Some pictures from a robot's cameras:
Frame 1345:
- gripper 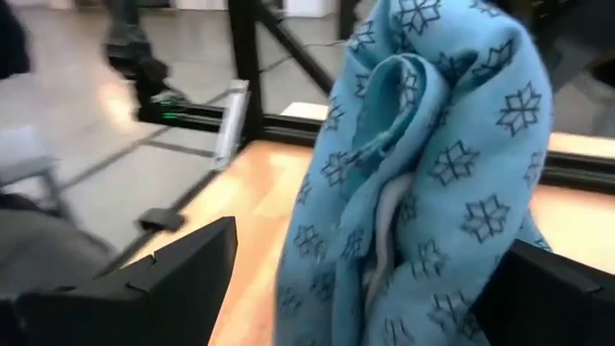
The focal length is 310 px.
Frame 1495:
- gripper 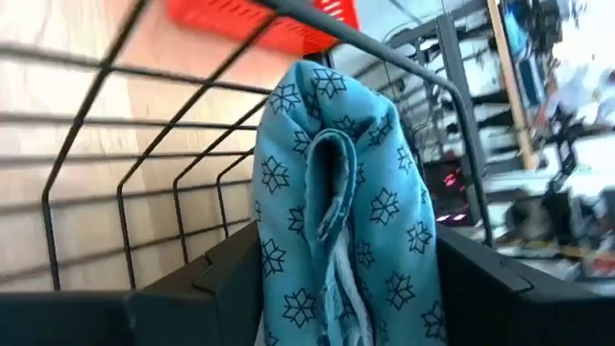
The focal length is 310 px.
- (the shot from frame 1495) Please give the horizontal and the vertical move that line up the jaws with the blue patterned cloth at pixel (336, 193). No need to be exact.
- Left by 0 cm, up by 2 cm
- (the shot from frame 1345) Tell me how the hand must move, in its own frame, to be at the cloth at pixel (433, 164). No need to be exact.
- Right by 2 cm, up by 3 cm, back by 3 cm
